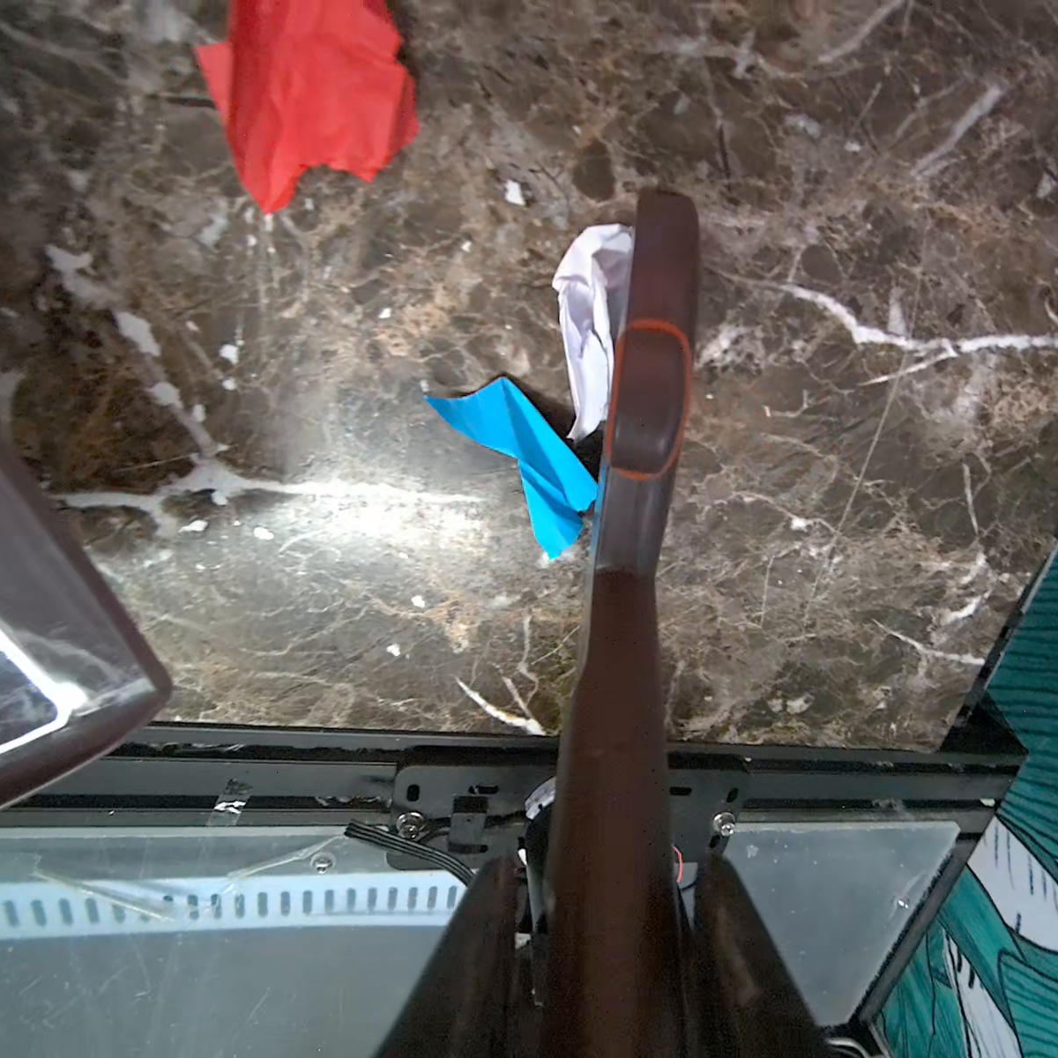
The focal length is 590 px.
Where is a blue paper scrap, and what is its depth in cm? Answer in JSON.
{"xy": [496, 416], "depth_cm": 24.1}
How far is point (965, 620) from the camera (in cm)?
34.2
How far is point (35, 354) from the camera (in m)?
0.20
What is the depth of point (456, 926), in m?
0.07
